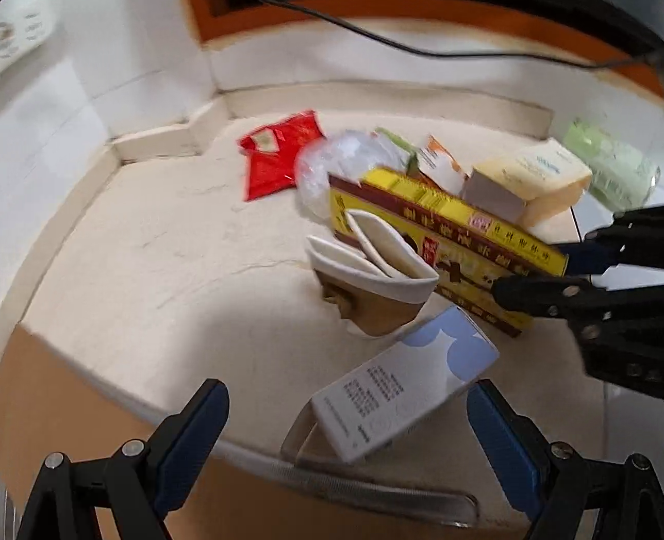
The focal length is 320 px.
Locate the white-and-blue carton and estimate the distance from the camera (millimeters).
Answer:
(405, 391), 125 millimeters

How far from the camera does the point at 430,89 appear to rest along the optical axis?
0.289 m

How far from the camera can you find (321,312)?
0.631ft

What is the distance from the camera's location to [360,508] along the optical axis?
0.118 m

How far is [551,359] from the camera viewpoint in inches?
6.01

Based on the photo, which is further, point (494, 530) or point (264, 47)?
point (264, 47)

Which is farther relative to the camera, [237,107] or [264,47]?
[237,107]

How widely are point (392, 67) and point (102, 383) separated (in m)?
0.386

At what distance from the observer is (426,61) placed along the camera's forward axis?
0.869 ft

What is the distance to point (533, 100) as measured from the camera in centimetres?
25.3

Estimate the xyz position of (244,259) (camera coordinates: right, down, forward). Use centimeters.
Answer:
(-6.3, -0.8, 22.6)

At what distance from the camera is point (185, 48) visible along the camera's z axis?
271 millimetres

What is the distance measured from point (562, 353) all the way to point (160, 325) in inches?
10.62

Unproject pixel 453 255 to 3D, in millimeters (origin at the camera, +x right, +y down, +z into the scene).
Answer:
(63, -9, 158)

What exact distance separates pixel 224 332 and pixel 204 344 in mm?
16

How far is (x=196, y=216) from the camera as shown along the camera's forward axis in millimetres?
265

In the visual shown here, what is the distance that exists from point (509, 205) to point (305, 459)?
7.63 inches

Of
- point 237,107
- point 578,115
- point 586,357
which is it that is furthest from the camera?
point 237,107
